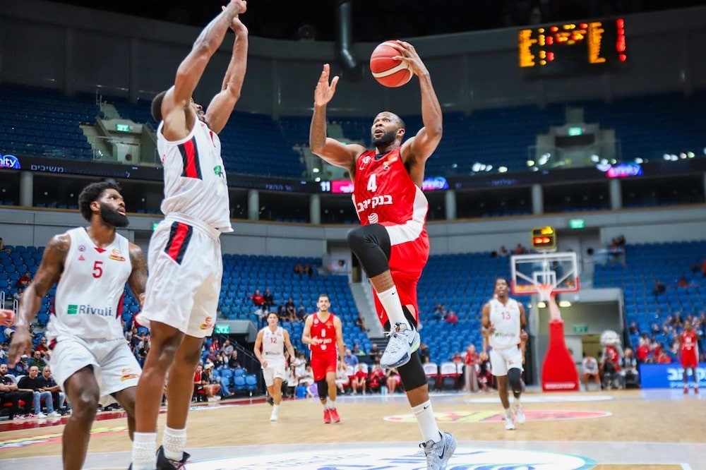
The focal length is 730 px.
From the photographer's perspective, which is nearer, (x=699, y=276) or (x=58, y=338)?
(x=58, y=338)

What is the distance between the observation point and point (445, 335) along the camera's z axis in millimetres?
26453

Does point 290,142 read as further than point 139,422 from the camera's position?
Yes

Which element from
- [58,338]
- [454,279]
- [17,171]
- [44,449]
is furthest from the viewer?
[454,279]

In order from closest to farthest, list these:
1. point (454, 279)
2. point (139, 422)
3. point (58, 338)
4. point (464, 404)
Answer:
point (139, 422) < point (58, 338) < point (464, 404) < point (454, 279)

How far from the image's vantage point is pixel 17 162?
954 inches

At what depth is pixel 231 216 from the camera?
98.3 ft

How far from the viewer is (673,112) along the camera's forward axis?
104 feet

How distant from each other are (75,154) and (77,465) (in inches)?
875

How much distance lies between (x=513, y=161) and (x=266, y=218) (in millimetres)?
10686

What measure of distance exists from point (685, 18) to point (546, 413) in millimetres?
25724

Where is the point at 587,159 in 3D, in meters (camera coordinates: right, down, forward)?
(9.13, -2.96, 28.61)

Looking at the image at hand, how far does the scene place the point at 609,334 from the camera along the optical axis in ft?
84.8

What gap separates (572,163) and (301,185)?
1071cm

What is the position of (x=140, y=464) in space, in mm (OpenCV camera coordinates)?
(-1162, 1251, 4004)

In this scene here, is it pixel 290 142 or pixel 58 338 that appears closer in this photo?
pixel 58 338

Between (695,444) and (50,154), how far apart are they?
896 inches

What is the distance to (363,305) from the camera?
29.5 m

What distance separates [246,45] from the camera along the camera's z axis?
538 centimetres

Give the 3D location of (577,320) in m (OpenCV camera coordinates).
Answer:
(8.73, 3.31, 28.55)

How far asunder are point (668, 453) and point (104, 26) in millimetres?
28801

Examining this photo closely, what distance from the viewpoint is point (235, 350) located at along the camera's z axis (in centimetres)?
2194

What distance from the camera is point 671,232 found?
29.9 meters
